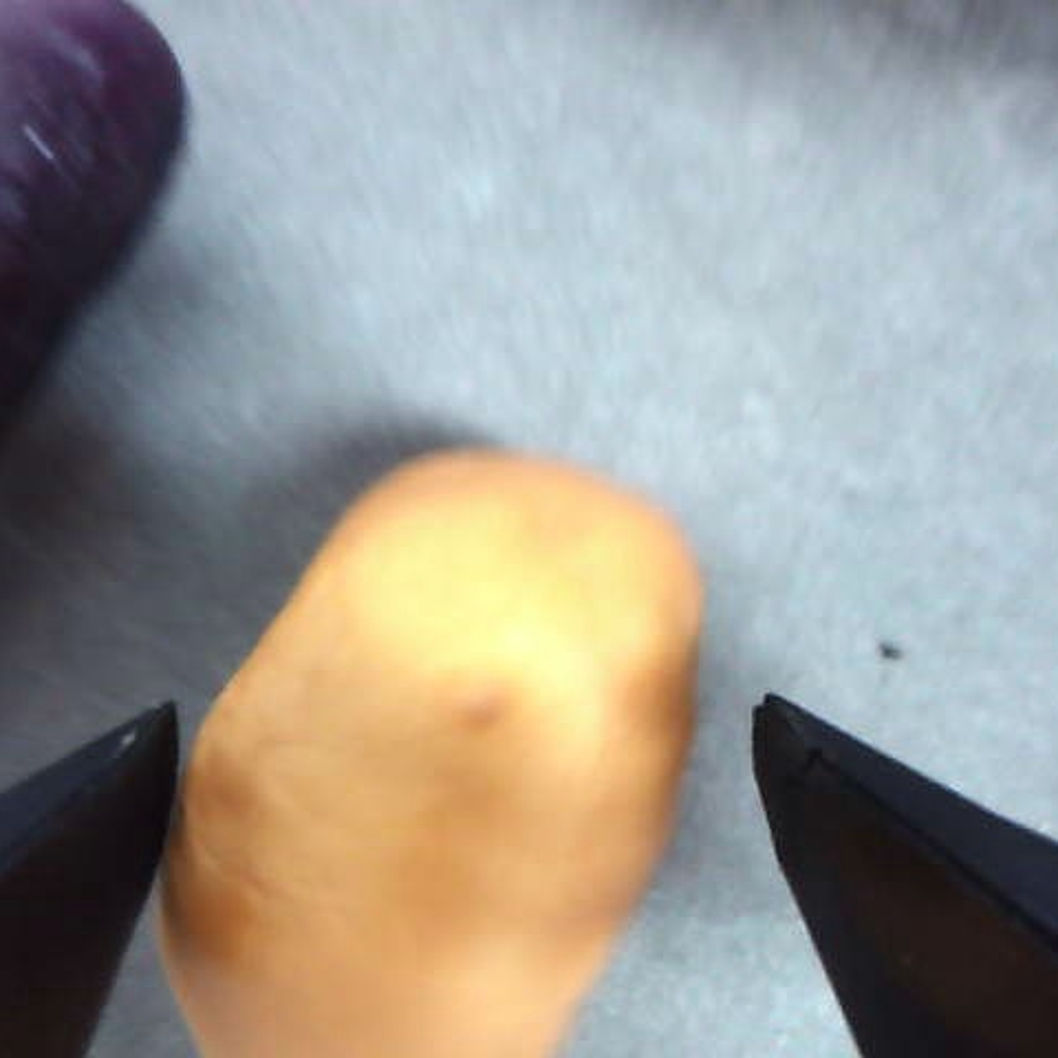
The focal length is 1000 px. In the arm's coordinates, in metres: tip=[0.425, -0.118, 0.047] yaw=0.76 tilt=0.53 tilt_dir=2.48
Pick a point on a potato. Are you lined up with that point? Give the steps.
Potato: at (441, 730)
Spot straight below the gripper: (467, 733)
Offset right in the picture ~ 0.000 m
Offset up in the picture ~ 0.001 m
Picture right, in the arm's axes = (cos(yaw), sin(yaw)) = (cos(0.76), sin(0.76)) = (0.725, 0.689)
Picture up, in the arm's axes = (-sin(yaw), cos(yaw)) = (-0.689, 0.725)
Move = offset right * picture right + offset up * picture up = 0.000 * (0.725, 0.689) + 0.001 * (-0.689, 0.725) = (-0.001, 0.001) m
New position = tip + move = (0.425, -0.118) + (-0.001, 0.001) = (0.424, -0.117) m
Length of the move = sqrt((-0.001)**2 + 0.001**2) = 0.001 m
Lined up (within 0.02 m)? 0.001 < 0.02, so yes
